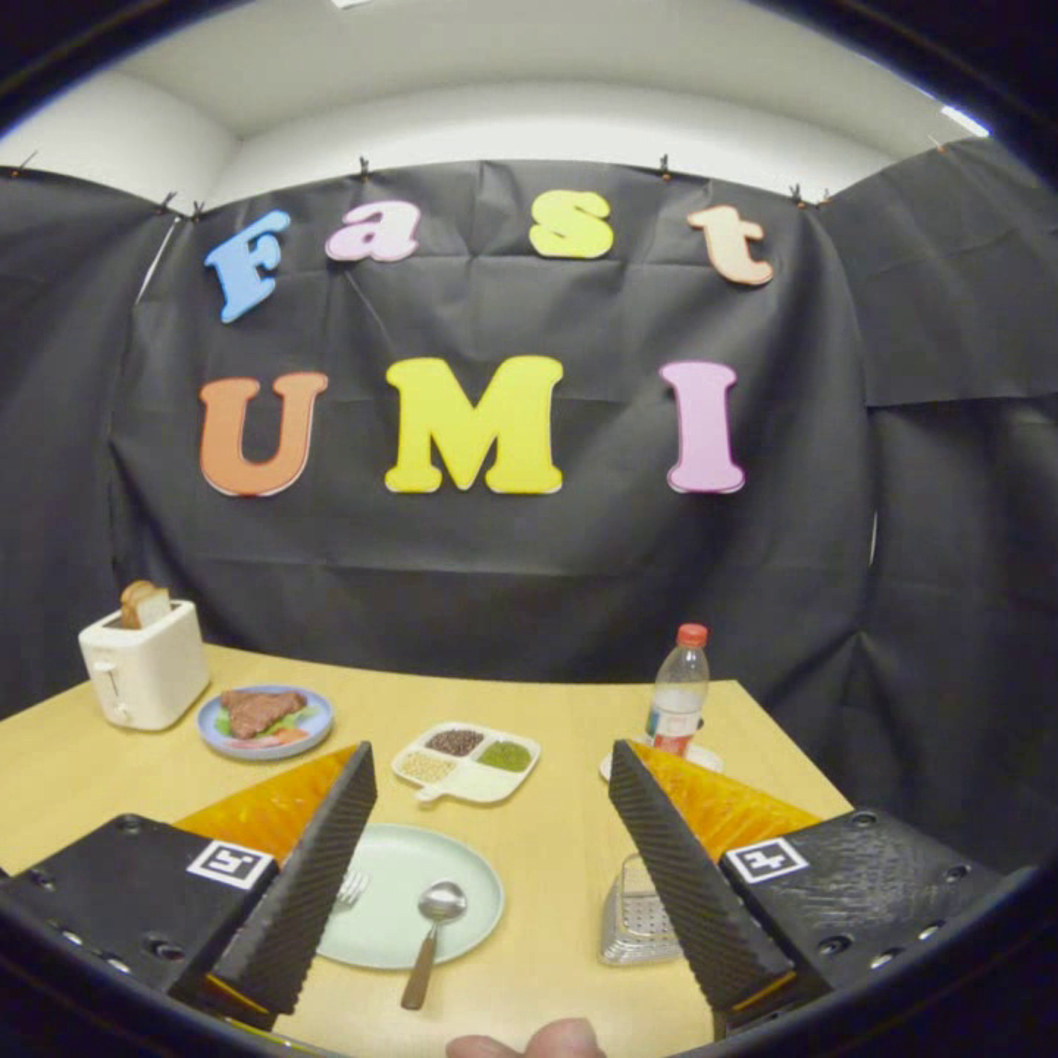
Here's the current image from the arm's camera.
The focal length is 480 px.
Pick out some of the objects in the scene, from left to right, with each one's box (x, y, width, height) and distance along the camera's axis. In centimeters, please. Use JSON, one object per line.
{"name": "white toaster", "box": [78, 600, 132, 130], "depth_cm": 46.1}
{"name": "bread slice", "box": [120, 579, 50, 51], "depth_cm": 51.1}
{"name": "blue plate", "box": [197, 685, 137, 76], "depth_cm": 56.6}
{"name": "colorful letter", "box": [200, 372, 128, 125], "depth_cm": 90.6}
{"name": "colorful letter", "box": [204, 210, 87, 113], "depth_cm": 86.0}
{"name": "steak", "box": [220, 691, 86, 48], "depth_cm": 53.8}
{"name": "colorful letter", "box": [325, 200, 95, 62], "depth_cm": 86.2}
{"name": "colorful letter", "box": [385, 356, 178, 138], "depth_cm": 91.9}
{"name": "white plate", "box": [391, 721, 150, 84], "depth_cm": 48.1}
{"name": "colorful letter", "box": [529, 190, 85, 69], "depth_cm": 87.0}
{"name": "plastic bottle", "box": [648, 623, 62, 134], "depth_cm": 47.1}
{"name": "colorful letter", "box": [660, 361, 85, 131], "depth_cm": 91.8}
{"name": "colorful letter", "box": [686, 204, 88, 83], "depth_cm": 86.2}

